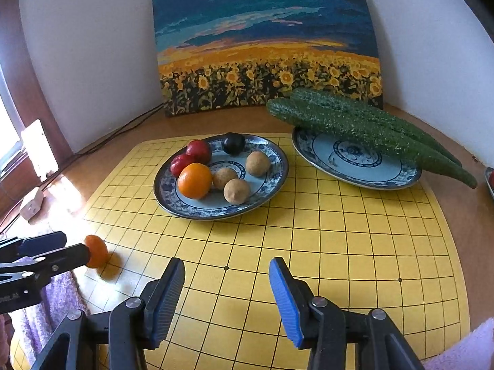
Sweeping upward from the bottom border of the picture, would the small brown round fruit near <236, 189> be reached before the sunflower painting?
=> yes
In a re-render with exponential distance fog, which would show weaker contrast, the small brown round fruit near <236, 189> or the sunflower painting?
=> the sunflower painting
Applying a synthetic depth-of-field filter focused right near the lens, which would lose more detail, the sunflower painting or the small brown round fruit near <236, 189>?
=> the sunflower painting
